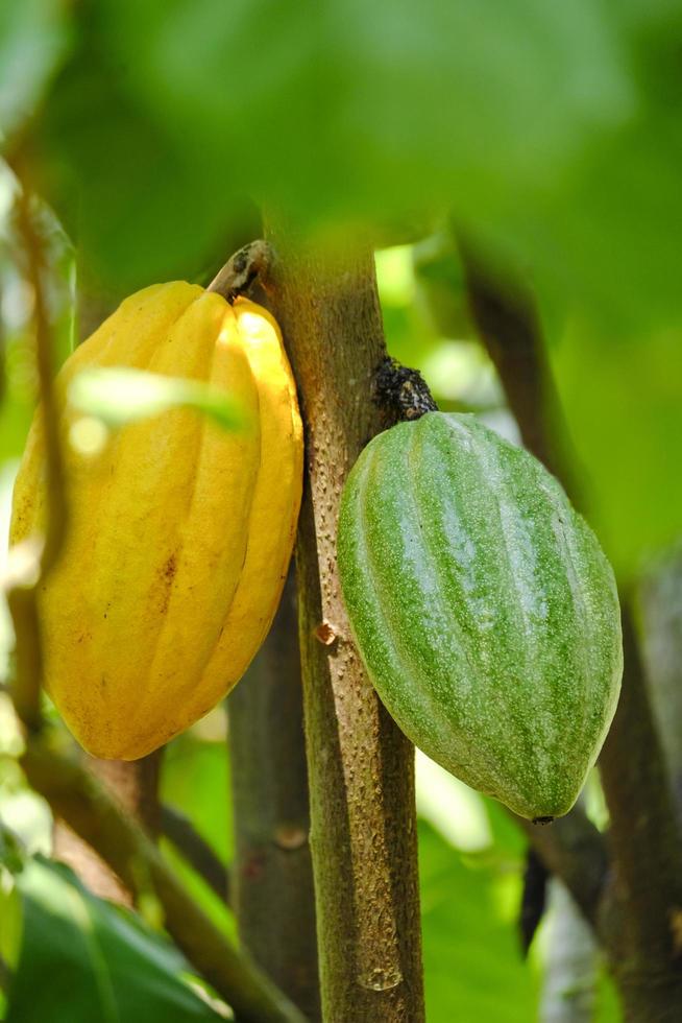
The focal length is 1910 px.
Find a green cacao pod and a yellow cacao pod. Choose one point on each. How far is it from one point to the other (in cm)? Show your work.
Green cacao pod: at (482, 610), depth ≈ 65.2 cm
Yellow cacao pod: at (169, 524), depth ≈ 69.7 cm
Difference across the image ≈ 11.5 cm
Depth difference = 69.7 - 65.2 = 4.5 cm
Straight-line distance = sqrt(difference across the image^2 + depth difference^2) = sqrt(11.5^2 + 4.5^2) = 12.3 cm
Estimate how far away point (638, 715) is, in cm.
99.4
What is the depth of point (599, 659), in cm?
66.6
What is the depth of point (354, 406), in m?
0.730
